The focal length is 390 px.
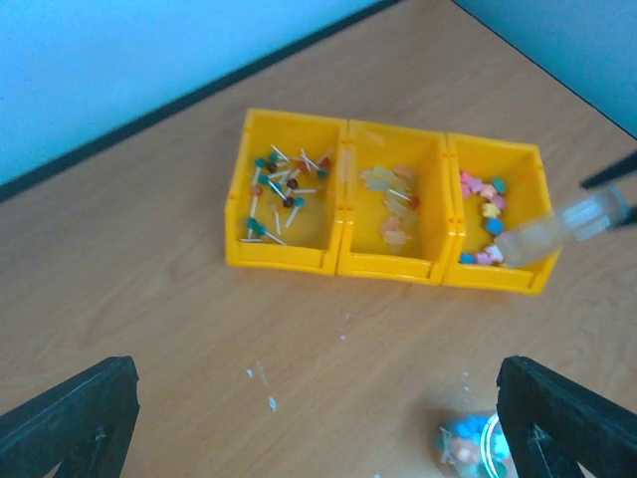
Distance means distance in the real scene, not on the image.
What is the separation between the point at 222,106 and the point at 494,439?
0.520 metres

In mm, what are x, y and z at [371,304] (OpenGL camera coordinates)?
(66, -73, -451)

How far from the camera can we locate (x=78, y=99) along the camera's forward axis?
1.562ft

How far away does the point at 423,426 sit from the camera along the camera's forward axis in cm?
40.0

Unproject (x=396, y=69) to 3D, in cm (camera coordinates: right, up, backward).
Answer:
(13.3, 27.9, -63.0)

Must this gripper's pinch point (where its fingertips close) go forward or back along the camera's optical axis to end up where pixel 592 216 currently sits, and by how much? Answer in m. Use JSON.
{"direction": "forward", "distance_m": 0.092}

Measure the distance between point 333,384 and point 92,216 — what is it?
0.343m

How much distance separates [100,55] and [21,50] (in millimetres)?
77

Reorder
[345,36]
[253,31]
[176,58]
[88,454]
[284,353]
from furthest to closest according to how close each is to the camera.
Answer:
[345,36] → [253,31] → [176,58] → [284,353] → [88,454]

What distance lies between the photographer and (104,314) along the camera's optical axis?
415mm

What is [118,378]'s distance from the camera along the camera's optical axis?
0.287 ft

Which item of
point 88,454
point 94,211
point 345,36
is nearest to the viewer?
point 88,454

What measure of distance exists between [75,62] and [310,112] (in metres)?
0.298

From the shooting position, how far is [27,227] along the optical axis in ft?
1.469

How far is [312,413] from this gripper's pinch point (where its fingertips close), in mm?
330

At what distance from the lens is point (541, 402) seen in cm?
7.6

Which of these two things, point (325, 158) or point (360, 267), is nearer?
point (360, 267)

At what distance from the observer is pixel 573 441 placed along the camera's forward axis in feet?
0.223

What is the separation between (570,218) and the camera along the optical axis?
0.186m

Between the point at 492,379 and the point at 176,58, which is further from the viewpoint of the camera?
the point at 176,58

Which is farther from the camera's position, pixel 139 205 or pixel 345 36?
pixel 345 36

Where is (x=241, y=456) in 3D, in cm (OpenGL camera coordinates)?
(-7.0, -20.7, -37.1)

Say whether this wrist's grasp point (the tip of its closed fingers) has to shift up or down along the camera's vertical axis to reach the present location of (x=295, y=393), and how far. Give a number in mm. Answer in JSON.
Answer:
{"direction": "down", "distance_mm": 123}

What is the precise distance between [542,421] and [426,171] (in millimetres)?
443

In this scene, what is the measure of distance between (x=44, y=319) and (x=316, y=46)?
0.543 metres

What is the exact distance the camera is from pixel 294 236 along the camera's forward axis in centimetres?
47.4

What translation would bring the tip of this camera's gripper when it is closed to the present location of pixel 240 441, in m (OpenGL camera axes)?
(-0.073, -0.161, -0.281)
